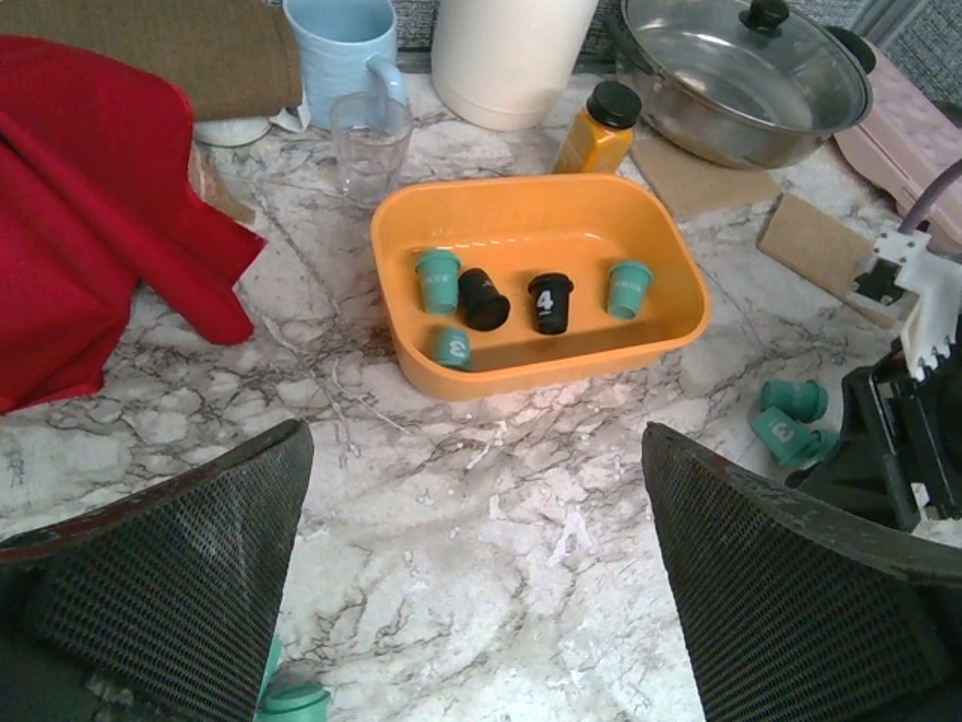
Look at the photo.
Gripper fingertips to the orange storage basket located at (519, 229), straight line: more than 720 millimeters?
no

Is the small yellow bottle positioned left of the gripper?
no

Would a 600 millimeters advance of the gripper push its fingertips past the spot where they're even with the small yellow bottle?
yes

